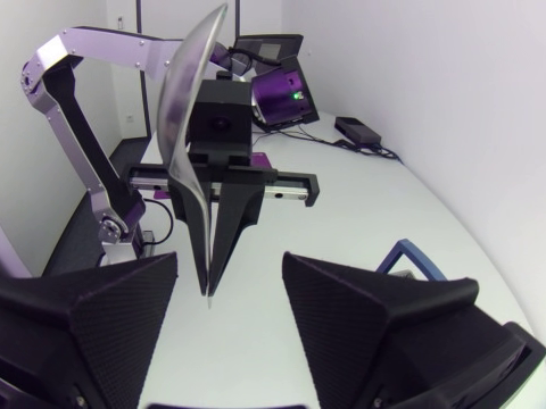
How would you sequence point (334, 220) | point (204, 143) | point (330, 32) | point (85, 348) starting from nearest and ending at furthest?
point (85, 348) → point (204, 143) → point (334, 220) → point (330, 32)

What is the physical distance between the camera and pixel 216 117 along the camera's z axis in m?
0.167

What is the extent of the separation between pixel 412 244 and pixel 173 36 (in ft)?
8.876

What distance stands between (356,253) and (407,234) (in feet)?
0.609

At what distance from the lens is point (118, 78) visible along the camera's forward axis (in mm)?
2140

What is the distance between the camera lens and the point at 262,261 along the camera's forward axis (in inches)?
20.10

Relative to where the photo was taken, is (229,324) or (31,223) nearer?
(229,324)

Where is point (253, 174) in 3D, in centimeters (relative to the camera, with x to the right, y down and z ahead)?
(-1.5, -2.3, 19.4)

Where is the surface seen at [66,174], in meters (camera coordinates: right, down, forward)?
(-1.435, -0.199, 1.384)

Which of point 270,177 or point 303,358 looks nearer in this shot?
point 270,177

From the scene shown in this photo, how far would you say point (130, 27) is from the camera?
1852 millimetres

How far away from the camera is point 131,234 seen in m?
0.392

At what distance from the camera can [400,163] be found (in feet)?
3.177

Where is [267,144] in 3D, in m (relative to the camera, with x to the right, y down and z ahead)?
(-0.017, -0.227, 0.971)

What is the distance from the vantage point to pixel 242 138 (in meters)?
0.186

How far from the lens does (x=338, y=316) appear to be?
71 mm

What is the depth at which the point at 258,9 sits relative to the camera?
6.905ft

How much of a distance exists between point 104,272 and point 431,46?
3.419 ft

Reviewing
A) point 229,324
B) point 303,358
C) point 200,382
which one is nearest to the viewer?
point 200,382

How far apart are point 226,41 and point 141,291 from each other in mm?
2796

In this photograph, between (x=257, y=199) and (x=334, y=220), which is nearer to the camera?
(x=257, y=199)

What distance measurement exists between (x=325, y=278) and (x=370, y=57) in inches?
50.62

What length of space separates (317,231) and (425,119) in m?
0.627
